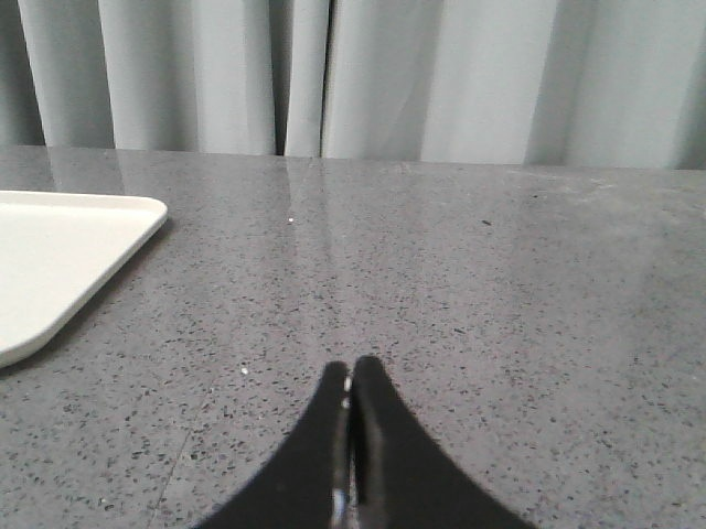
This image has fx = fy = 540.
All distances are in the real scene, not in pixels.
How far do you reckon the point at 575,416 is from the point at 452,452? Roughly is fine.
~62 mm
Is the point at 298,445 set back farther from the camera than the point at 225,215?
no
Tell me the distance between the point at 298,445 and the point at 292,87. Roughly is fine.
approx 560 mm
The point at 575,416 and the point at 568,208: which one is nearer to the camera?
The nearer one is the point at 575,416.
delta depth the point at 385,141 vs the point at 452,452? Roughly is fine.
By about 418 mm.
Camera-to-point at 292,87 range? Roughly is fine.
Maybe 597 mm.
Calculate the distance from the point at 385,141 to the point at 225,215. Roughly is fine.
Looks like 257 mm.
